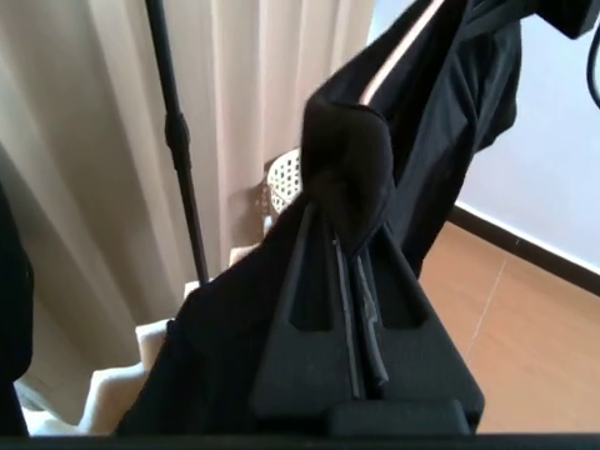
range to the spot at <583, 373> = 125 cm
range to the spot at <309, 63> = 118 cm
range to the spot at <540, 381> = 122 cm
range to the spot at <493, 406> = 116 cm
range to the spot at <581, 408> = 118 cm
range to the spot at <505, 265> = 152 cm
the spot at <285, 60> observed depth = 107 cm
